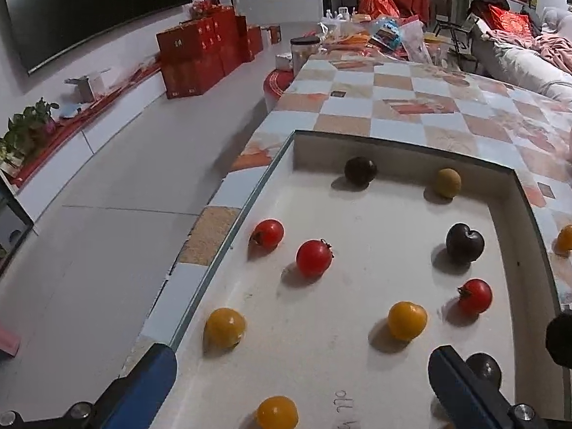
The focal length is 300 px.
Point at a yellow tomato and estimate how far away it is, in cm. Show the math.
Location: (225, 327)
Endpoints: (225, 307), (225, 350)
Span in the image = 350 - 307 = 43 px
Physical span ≈ 2.4 cm
Distance from the camera = focal length × physical span / span in the image = 300 × 2.4 / 43 = 16.7 cm
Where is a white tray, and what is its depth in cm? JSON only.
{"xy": [402, 206], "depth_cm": 23.6}
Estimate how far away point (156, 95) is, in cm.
179.7
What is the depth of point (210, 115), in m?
1.634
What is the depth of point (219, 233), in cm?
23.3
